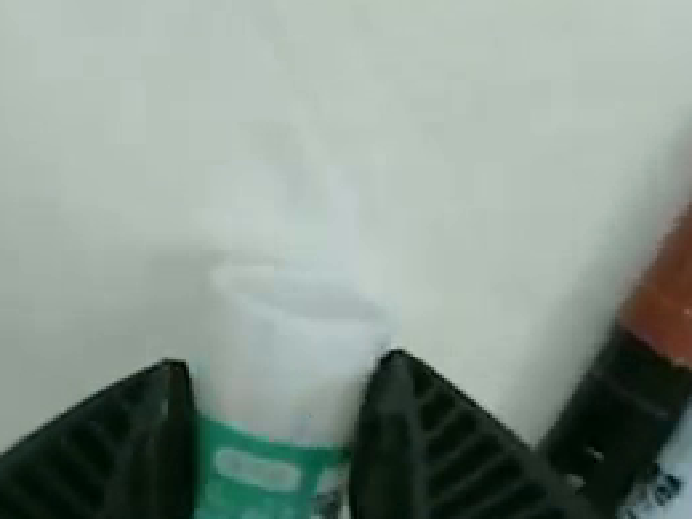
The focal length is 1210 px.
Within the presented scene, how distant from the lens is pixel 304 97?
13.1 cm

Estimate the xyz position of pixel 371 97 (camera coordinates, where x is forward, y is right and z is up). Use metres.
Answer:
(0.131, 0.003, 0.018)

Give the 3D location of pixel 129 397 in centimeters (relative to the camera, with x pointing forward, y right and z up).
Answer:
(12.0, -2.2, -1.4)

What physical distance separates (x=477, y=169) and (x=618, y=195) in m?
0.016

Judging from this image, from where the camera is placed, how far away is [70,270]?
13.8cm

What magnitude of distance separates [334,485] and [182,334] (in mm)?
26

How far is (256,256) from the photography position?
137mm

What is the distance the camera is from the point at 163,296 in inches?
5.44

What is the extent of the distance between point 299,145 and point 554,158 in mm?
28

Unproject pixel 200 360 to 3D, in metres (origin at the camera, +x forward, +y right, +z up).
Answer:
(0.131, -0.016, -0.011)

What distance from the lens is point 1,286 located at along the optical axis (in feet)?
0.453

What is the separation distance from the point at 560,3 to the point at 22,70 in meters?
0.059

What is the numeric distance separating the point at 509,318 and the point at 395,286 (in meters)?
0.013

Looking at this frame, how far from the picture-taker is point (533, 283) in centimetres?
13.7

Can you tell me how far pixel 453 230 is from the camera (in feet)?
0.444

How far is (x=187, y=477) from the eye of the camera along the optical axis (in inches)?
4.98

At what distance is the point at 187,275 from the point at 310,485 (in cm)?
2.8

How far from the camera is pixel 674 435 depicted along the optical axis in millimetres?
139
